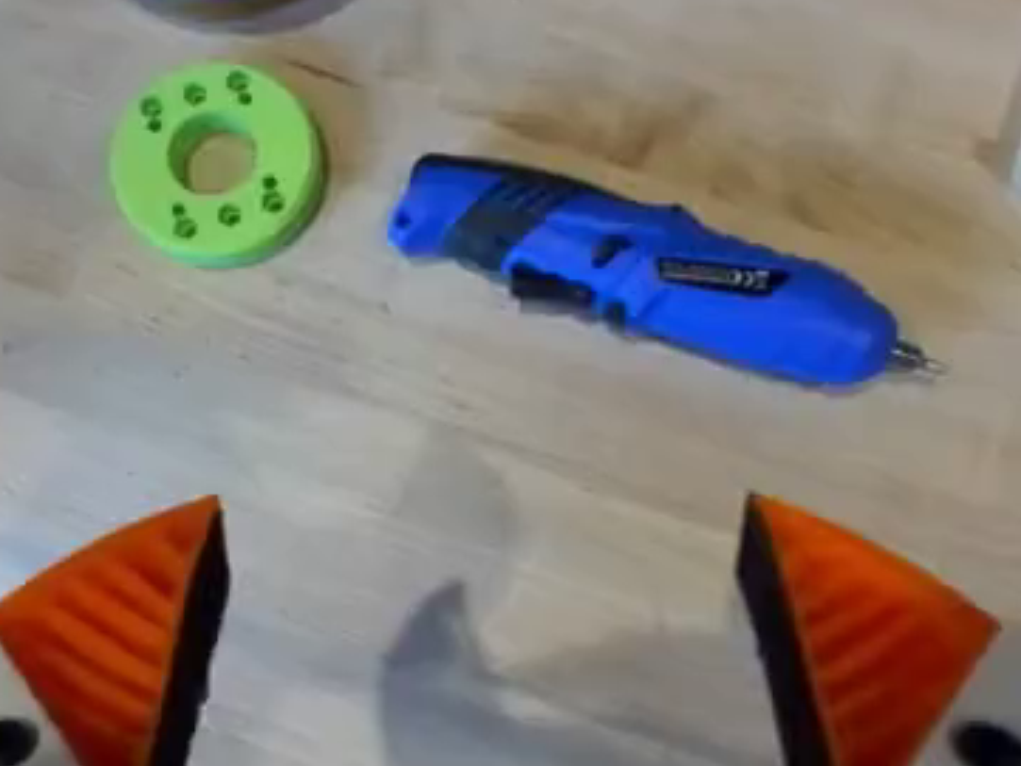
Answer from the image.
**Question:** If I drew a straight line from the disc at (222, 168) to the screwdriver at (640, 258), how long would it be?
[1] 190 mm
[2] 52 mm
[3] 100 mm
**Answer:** 1

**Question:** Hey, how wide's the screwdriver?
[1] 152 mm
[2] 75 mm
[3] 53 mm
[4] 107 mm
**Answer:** 3

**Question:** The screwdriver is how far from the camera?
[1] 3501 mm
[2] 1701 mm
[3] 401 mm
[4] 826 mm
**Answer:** 3

